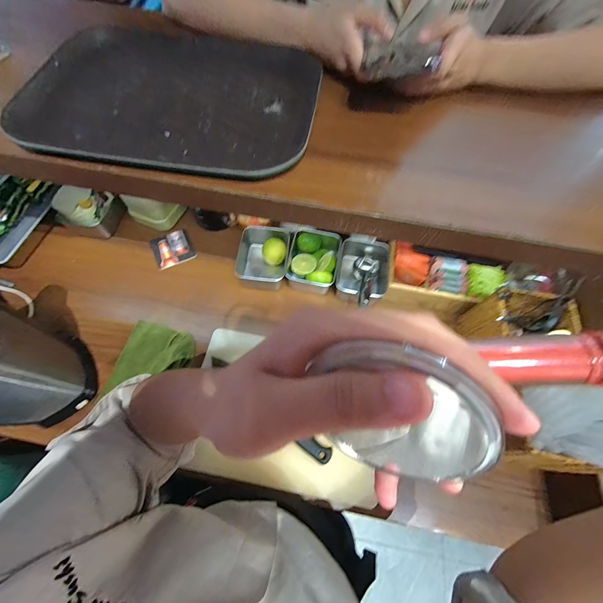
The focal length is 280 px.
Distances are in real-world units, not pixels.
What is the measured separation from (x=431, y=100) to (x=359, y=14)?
13.9cm

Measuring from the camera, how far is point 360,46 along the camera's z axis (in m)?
0.353

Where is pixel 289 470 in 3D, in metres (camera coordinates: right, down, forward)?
(-0.020, 0.283, 0.471)

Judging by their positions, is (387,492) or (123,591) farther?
(123,591)

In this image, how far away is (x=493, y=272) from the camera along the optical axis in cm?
57.9

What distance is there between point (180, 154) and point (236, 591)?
407 millimetres

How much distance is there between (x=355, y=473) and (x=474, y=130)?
0.545m

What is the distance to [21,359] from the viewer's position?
48.0 cm

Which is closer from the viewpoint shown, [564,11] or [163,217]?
[564,11]

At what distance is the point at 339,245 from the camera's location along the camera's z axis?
2.071ft

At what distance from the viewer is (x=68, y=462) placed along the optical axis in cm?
21.5

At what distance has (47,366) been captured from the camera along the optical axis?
1.712 feet

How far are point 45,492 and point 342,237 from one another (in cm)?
58.1

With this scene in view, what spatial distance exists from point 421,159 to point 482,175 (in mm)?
87

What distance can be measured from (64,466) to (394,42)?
0.676 metres

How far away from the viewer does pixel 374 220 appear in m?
0.304

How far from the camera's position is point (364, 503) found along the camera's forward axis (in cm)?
45.7

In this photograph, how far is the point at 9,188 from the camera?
594 millimetres

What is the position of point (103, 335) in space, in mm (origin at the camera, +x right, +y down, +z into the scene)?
(-398, 68, 565)

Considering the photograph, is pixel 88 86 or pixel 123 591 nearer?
pixel 123 591

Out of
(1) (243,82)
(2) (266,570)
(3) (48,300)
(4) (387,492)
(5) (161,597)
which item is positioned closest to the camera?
(4) (387,492)

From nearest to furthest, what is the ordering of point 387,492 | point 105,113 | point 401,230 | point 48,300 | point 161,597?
point 387,492 → point 161,597 → point 401,230 → point 105,113 → point 48,300

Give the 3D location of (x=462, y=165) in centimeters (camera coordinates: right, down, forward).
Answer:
(21.2, -17.9, 37.7)
